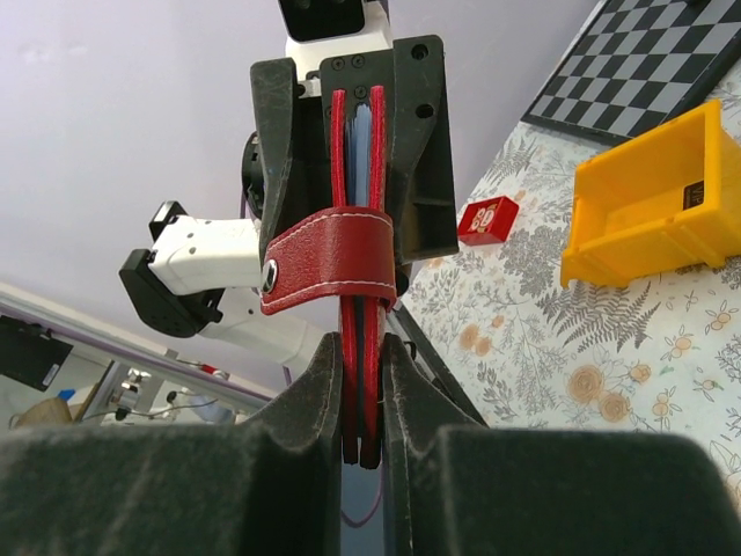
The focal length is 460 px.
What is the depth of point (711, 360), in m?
0.365
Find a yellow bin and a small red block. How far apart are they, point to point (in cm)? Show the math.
Yellow bin: pixel (657, 202), depth ~ 47.6 cm
Small red block: pixel (488, 220), depth ~ 71.4 cm
Difference in the image plane ~ 12.0 cm
Depth difference = 71.4 - 47.6 = 23.8 cm
Straight-line distance = sqrt(difference in the image plane**2 + depth difference**2) = sqrt(12.0**2 + 23.8**2) = 26.7 cm
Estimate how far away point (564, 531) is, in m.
0.029
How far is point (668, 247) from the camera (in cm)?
39.3
